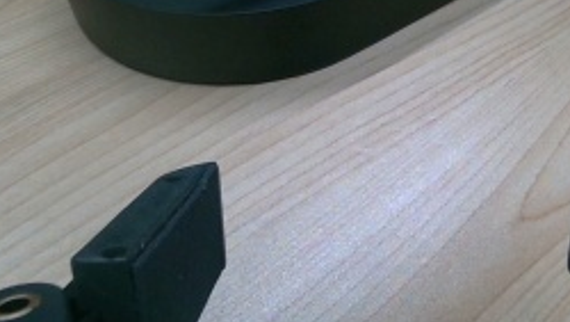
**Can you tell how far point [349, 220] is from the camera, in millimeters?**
Around 148mm.

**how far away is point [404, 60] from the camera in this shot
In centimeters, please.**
Approximately 19.3cm.

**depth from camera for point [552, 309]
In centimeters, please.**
Somewhere near 12.4cm.

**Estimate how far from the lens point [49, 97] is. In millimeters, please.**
It's roughly 191mm from the lens.

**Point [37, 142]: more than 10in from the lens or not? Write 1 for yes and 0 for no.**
0

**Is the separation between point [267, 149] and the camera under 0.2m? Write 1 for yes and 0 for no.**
1

